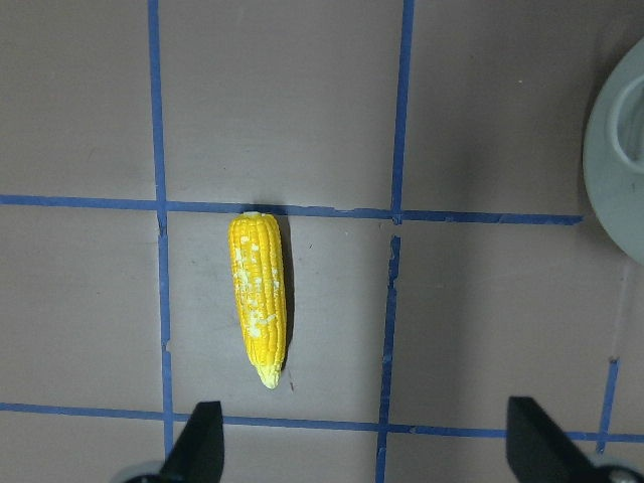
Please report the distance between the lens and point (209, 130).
~0.457m

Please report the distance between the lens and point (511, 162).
~0.452m

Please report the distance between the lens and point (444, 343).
~0.490m

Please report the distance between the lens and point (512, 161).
~0.452m

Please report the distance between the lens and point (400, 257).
~0.474m

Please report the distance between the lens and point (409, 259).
~0.474m

